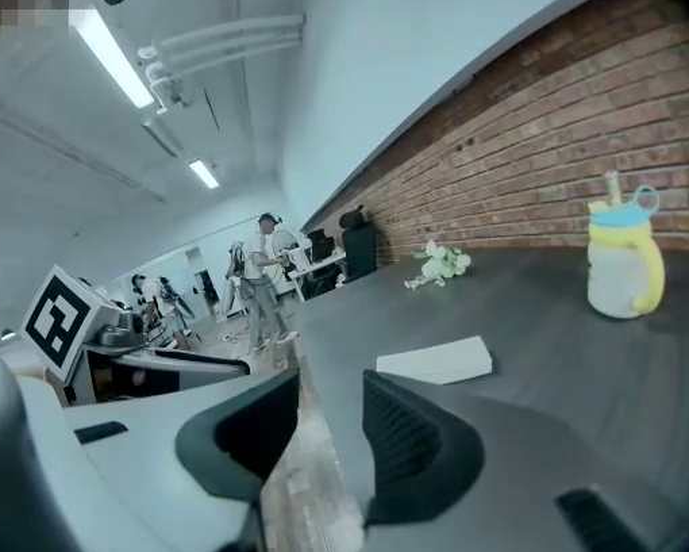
Operator: How far away from the viewer does the spot at (407,272) sit in meters? Just the number.
Robot: 0.8
Operator: How far away from the viewer does the case near (437,359) sit in meters? Just the number.
Robot: 0.3
Operator: How far away from the viewer does the spot at (197,253) sit in meters? Just the number.
Robot: 4.1
